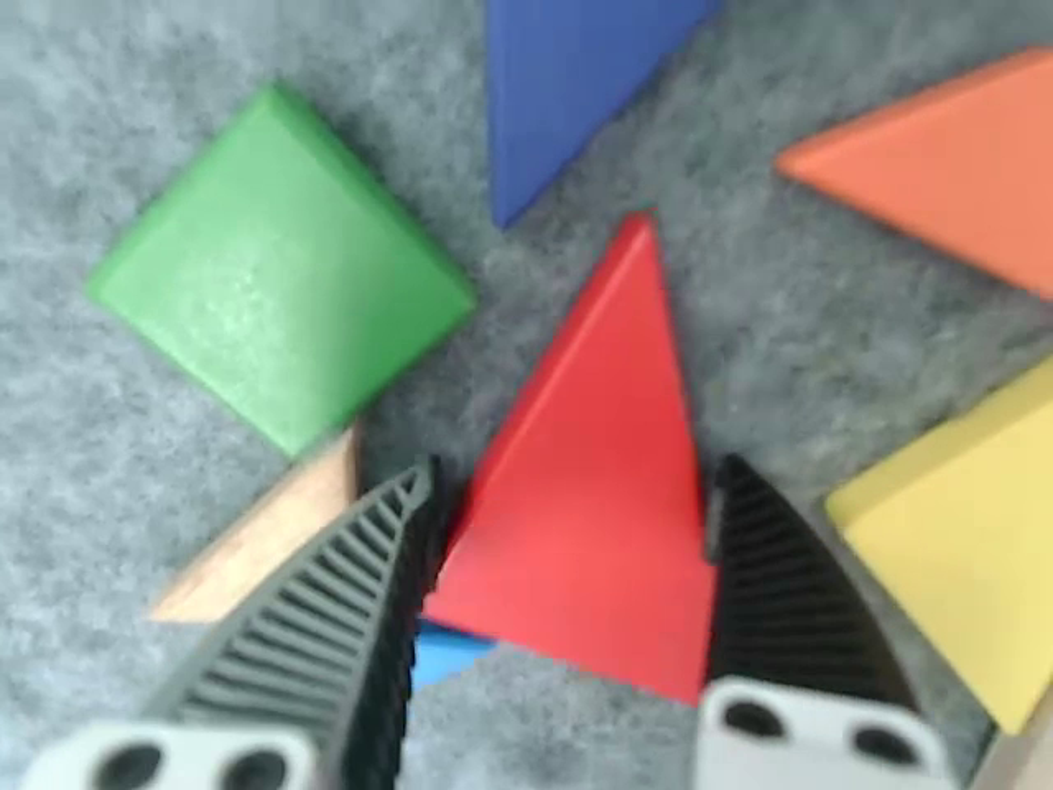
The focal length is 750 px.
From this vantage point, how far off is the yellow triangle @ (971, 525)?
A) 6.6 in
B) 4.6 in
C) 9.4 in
B) 4.6 in
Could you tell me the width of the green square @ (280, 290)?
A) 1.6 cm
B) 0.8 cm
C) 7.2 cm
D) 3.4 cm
D) 3.4 cm
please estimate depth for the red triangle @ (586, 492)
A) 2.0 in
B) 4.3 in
B) 4.3 in
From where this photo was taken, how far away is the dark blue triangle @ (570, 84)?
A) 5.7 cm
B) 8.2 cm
B) 8.2 cm
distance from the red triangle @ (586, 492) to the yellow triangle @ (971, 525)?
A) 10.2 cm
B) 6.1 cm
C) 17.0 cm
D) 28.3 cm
B) 6.1 cm
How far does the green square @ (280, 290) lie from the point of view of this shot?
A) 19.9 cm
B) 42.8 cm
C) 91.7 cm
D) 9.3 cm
D) 9.3 cm
